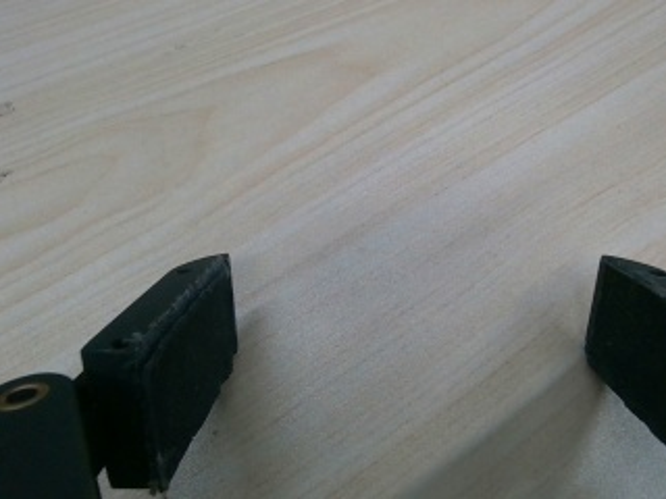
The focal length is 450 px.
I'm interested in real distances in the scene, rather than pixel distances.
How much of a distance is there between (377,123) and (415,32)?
4.4 centimetres

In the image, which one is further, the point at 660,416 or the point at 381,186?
the point at 381,186

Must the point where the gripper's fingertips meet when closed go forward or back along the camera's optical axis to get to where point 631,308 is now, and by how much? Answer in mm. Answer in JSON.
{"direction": "back", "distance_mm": 36}

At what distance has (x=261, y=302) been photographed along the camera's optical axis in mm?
117

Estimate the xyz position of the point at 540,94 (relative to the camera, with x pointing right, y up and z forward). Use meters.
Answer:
(0.067, 0.051, 0.141)

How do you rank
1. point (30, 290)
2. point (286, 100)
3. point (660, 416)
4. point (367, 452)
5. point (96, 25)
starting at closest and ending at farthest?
point (660, 416)
point (367, 452)
point (30, 290)
point (286, 100)
point (96, 25)

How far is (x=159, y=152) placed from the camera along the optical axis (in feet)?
0.463

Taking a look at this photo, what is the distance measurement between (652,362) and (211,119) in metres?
0.133

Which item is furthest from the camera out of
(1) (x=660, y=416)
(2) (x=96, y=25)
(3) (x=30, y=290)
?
(2) (x=96, y=25)

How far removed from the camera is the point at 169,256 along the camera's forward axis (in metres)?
0.125

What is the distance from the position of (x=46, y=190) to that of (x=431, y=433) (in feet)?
0.414

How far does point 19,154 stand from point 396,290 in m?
0.121

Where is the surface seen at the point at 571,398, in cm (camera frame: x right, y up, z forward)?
(5.6, -3.5, 10.0)

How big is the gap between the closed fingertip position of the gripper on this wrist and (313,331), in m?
0.028

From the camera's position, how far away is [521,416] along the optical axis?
0.100 m

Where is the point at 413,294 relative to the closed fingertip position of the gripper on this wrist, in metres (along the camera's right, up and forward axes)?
(0.001, -0.004, 0.003)

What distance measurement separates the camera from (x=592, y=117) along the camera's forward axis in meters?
0.136

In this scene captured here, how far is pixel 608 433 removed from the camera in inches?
3.80

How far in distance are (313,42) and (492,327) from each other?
11.4 cm

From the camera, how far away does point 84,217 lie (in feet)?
0.436

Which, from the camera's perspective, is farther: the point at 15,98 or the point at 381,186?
the point at 15,98

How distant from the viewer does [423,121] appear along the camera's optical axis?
0.139 meters

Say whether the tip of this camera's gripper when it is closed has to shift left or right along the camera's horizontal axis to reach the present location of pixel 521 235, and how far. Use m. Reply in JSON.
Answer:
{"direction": "right", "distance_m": 0.032}

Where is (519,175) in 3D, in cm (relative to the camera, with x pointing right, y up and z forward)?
(5.5, 2.2, 12.8)

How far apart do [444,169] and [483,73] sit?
0.139 feet

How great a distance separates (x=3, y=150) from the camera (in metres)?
0.146
